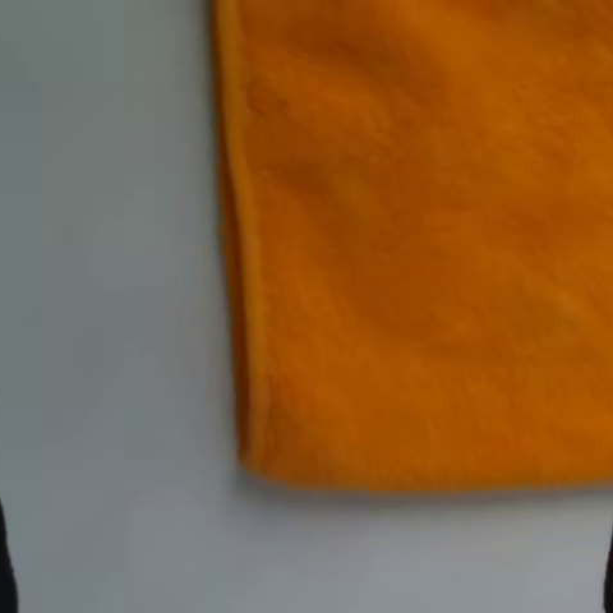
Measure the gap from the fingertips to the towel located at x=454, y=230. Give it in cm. 13.3 cm
